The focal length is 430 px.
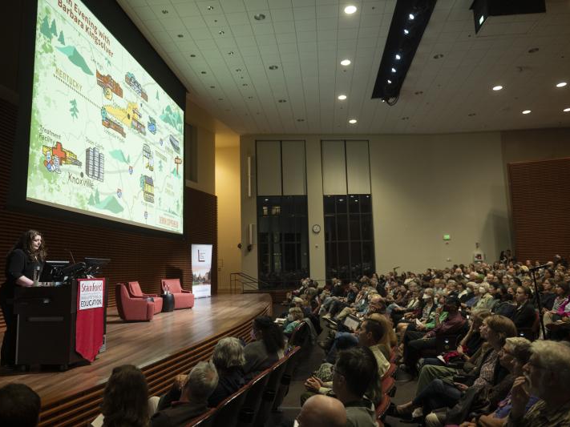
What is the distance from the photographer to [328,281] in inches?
612

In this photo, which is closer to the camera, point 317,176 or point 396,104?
point 396,104

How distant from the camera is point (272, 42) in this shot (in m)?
9.33

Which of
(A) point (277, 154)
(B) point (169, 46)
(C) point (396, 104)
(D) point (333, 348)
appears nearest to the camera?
(D) point (333, 348)

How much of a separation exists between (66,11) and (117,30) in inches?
96.0

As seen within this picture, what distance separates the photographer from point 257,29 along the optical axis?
8786 millimetres

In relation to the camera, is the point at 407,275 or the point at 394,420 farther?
the point at 407,275

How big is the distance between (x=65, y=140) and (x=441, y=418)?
4.59 metres

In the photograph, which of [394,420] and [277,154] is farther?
[277,154]

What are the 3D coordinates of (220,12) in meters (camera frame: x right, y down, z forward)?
(-1.23, -3.80, 8.16)

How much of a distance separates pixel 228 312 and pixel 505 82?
9.43 meters

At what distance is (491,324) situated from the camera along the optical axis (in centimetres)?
309

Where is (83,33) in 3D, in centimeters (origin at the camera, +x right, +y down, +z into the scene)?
(-258, -231, 553)

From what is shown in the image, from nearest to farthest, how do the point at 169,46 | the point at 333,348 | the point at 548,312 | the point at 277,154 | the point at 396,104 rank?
the point at 333,348 → the point at 548,312 → the point at 169,46 → the point at 396,104 → the point at 277,154

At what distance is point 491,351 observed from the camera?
3.34 metres

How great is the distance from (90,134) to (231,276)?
12.5m

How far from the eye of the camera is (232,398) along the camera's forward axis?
217 centimetres

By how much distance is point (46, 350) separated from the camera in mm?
3441

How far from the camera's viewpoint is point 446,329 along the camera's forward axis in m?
5.02

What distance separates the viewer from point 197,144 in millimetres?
14224

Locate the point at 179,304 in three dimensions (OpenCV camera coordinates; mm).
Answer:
(-2408, 2079, 9828)

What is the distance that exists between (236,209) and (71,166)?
13203 millimetres

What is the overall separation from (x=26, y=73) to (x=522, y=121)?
15.5 m
